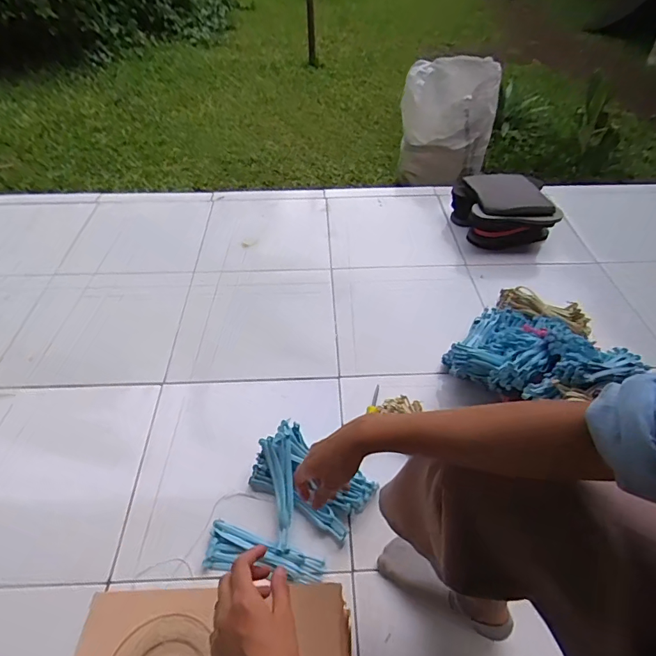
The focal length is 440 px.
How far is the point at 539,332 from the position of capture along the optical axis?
88.0cm

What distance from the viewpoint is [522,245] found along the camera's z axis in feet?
4.145

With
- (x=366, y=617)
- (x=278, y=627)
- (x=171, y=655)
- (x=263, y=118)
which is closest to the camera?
(x=278, y=627)

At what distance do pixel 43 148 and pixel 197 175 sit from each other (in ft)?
2.588

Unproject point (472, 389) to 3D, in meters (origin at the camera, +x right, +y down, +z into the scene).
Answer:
(0.319, 0.135, 0.966)

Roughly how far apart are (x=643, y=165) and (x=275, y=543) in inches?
93.37

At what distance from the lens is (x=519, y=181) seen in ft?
4.182

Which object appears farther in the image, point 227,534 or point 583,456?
point 227,534

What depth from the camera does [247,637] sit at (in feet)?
1.085

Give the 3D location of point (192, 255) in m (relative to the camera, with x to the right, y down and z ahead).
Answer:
(-0.406, -0.217, 1.306)

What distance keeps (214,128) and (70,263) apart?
145.3 centimetres

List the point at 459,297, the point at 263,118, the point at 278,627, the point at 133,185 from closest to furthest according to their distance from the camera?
the point at 278,627
the point at 459,297
the point at 133,185
the point at 263,118

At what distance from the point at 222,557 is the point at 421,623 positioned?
1.081 ft

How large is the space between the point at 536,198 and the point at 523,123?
3.719ft

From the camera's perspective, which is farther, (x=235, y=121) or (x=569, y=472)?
(x=235, y=121)

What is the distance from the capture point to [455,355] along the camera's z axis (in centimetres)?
89.2

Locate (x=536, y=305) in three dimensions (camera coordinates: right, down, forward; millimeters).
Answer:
(497, -53, 1045)

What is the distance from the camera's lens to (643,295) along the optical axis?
131.4 cm

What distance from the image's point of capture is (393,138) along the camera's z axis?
2.335m

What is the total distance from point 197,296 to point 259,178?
952mm

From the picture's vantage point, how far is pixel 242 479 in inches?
35.91

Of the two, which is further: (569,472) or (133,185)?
(133,185)

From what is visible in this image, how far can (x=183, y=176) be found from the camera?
6.685 ft
